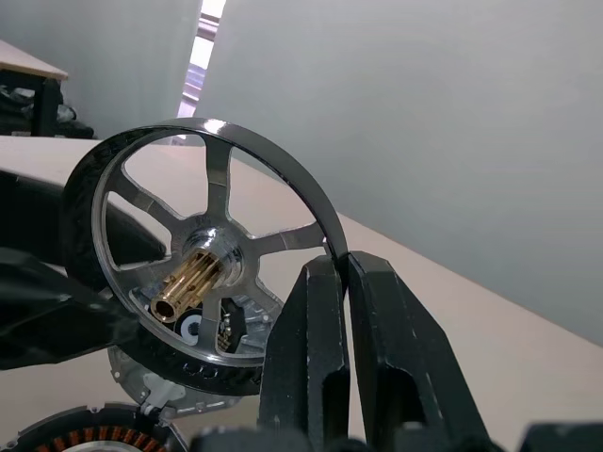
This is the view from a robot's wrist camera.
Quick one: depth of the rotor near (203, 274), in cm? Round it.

11 centimetres

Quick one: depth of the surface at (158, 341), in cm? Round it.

14 centimetres

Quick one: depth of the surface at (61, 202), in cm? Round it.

12 centimetres

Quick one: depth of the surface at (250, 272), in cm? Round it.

12 centimetres

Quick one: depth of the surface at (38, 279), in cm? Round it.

10 centimetres

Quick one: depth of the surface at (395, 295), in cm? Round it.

7 centimetres

